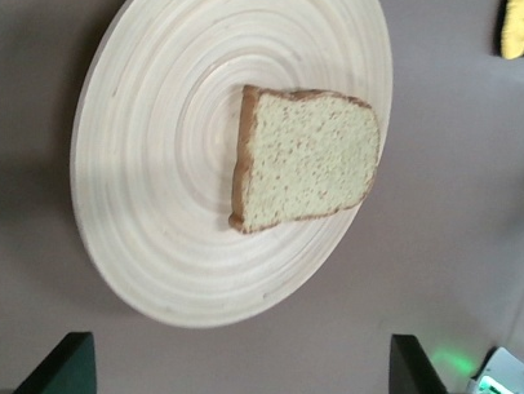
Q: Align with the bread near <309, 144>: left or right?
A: right
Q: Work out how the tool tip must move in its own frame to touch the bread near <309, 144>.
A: right 39 mm, up 65 mm and forward 260 mm
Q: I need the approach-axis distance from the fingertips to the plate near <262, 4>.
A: approximately 206 mm
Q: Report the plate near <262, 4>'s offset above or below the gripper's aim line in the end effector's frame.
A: up 166 mm
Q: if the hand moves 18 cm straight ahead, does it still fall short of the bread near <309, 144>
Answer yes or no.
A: yes
